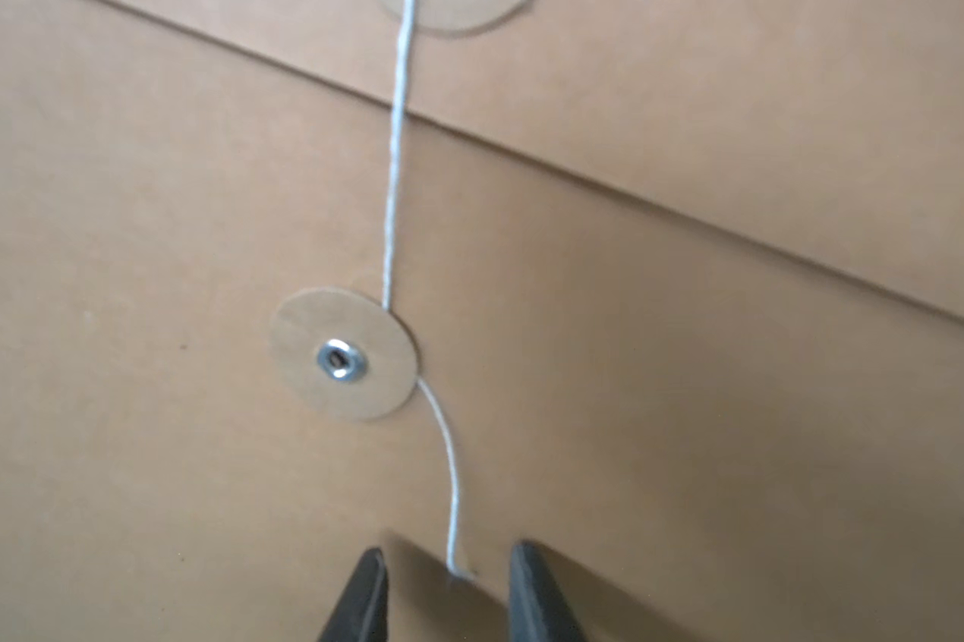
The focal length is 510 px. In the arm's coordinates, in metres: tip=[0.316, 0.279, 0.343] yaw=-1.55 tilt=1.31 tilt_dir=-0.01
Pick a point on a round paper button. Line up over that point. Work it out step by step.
Round paper button: at (342, 365)
Spot straight below the gripper: (449, 575)
Error right in the picture ~ -0.023 m
Error up in the picture ~ 0.016 m
Picture right, in the arm's axes = (cos(yaw), sin(yaw)) = (cos(-1.55), sin(-1.55)) = (0.021, -1.000)
Picture up, in the arm's axes = (-sin(yaw), cos(yaw)) = (1.000, 0.021)
Move = error right * picture right + error up * picture up = -0.023 * (0.021, -1.000) + 0.016 * (1.000, 0.021) = (0.016, 0.023) m
New position = tip + move = (0.316, 0.279) + (0.016, 0.023) = (0.332, 0.302) m
Length of the move = sqrt(0.016**2 + 0.023**2) = 0.028 m
Lined up to begin with (within 0.02 m)? 0.028 >= 0.02, so no
